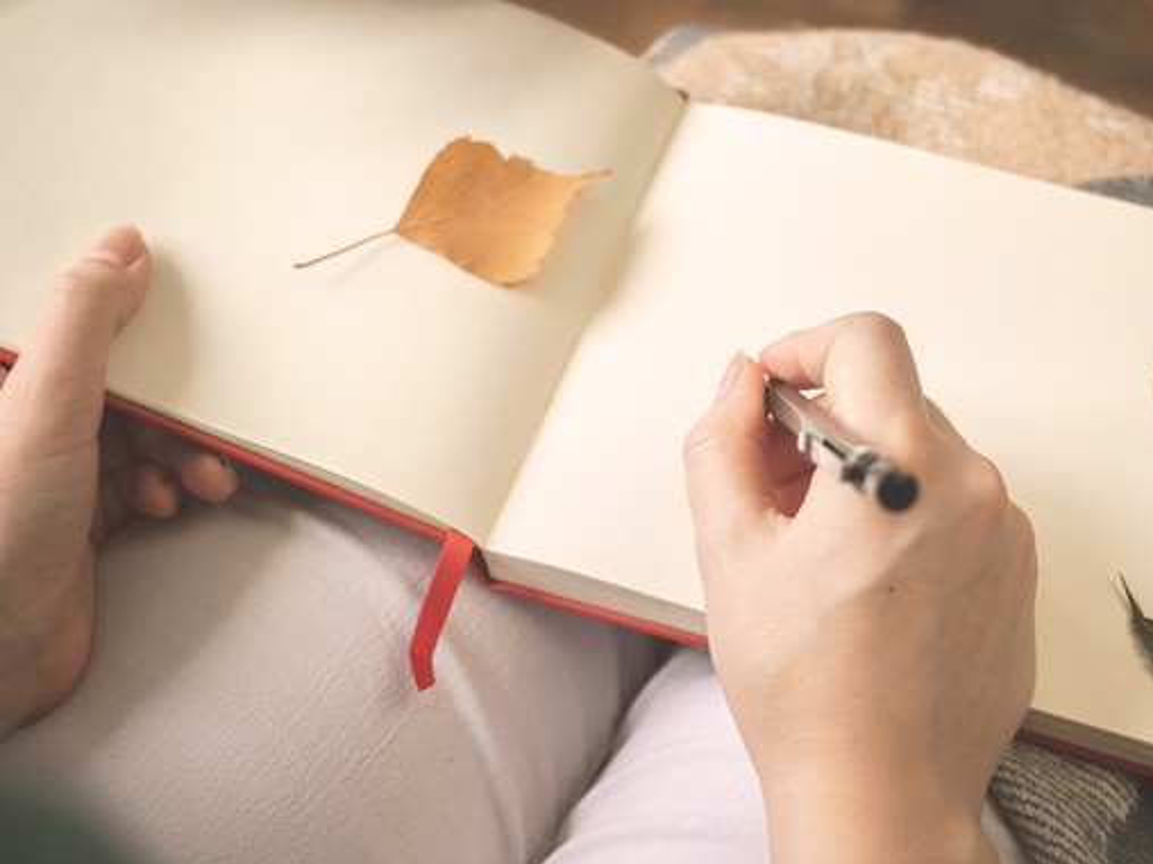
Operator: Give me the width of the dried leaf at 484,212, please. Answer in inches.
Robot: approx. 1.6 inches
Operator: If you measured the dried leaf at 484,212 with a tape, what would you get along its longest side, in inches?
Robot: approx. 3.7 inches
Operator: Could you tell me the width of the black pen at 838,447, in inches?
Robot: approx. 0.3 inches
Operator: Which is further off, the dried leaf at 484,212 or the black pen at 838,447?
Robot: the dried leaf
